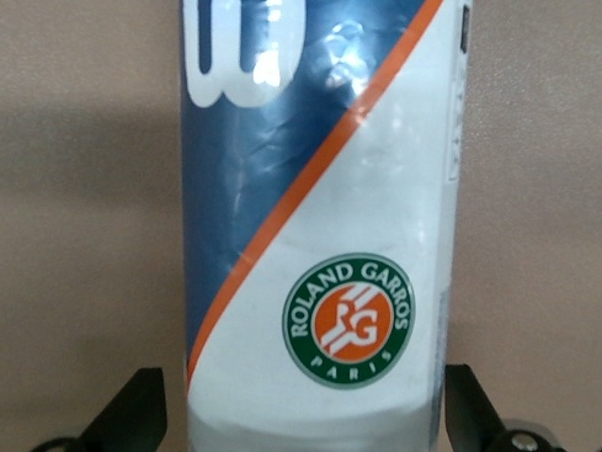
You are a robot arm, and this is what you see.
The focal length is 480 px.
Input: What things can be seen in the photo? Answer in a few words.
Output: A printed container, two dark gripper fingers, brown surface
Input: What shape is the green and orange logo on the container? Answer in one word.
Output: Circle
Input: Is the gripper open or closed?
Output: The gripper is open, with its two fingers spread apart.
Input: Which of the spot at column 88, row 30 and the spot at column 223, row 391 is the camera farther from?
Output: The spot at column 88, row 30
Input: Compare the depth of the spot at column 324, row 168 and the spot at column 192, row 366. Which is farther?
Output: The spot at column 192, row 366
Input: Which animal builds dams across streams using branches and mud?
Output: Beavers build dams across streams using branches and mud.
Input: How far back from the lens is the can at column 321, row 214?
Output: 9.6 cm
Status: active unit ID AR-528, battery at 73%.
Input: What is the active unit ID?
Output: AR-528
Input: whether the spot at column 252, row 148 is farther from the viewer than the spot at column 206, row 443
Answer yes or no.
Output: No
